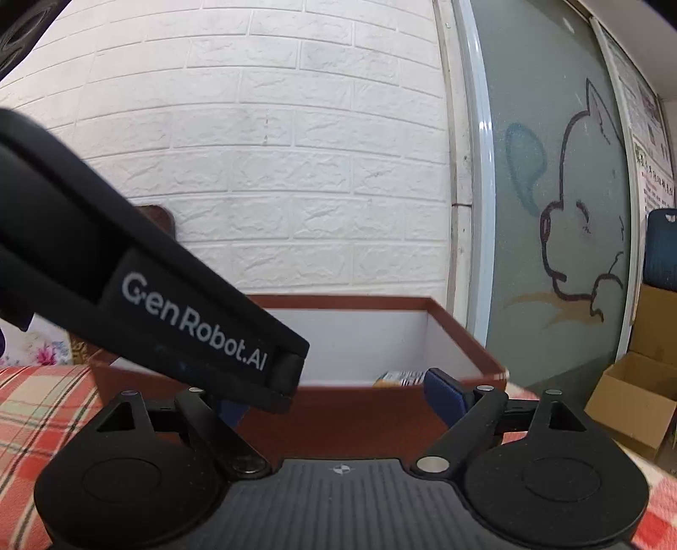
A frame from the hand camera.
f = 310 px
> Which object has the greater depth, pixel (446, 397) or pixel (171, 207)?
pixel (171, 207)
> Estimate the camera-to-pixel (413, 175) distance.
around 21.0 inches
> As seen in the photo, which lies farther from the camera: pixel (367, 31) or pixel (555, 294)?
pixel (555, 294)
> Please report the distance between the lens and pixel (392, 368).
around 14.4 inches
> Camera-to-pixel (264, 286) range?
around 19.1 inches
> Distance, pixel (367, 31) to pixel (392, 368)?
around 24.2 inches
